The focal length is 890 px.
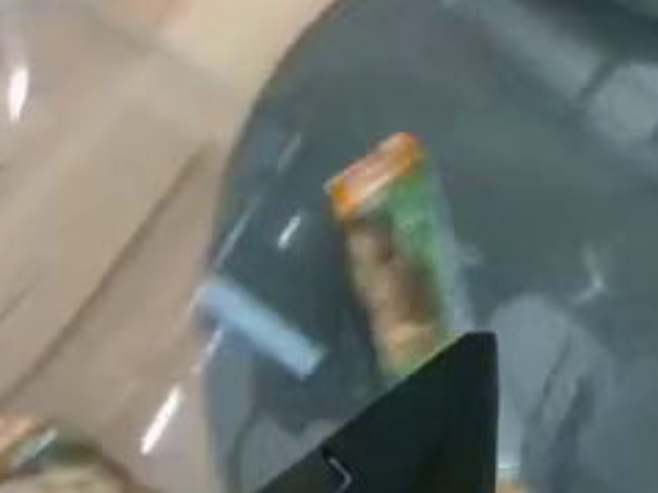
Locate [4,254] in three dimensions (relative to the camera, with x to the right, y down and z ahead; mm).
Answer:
(-86, 2, 274)

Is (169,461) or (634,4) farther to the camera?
(634,4)

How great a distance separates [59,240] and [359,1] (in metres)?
0.134

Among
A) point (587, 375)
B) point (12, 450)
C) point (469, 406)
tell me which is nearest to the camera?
point (469, 406)

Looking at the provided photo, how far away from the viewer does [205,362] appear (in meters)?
0.270

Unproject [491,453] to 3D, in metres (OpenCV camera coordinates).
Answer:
(0.017, 0.022, 0.094)

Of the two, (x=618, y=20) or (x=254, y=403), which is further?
(x=618, y=20)

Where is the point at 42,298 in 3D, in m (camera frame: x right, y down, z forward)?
(-0.075, 0.014, 0.271)

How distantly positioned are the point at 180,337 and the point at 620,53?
20.6cm

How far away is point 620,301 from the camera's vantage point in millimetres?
305

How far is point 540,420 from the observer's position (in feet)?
0.924

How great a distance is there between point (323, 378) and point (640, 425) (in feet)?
0.352

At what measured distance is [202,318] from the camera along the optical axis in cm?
27.6

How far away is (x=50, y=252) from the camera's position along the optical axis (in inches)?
10.87

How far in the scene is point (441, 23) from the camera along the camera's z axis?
0.335 metres

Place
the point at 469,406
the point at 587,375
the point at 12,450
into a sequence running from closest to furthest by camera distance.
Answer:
1. the point at 469,406
2. the point at 12,450
3. the point at 587,375

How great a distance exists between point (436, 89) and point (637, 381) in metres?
0.126

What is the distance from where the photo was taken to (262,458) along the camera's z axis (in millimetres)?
262

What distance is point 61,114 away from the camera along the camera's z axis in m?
0.293

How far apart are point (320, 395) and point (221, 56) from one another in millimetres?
119

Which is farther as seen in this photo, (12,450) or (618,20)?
(618,20)

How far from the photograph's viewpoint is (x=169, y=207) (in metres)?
0.288

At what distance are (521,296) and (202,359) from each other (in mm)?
104
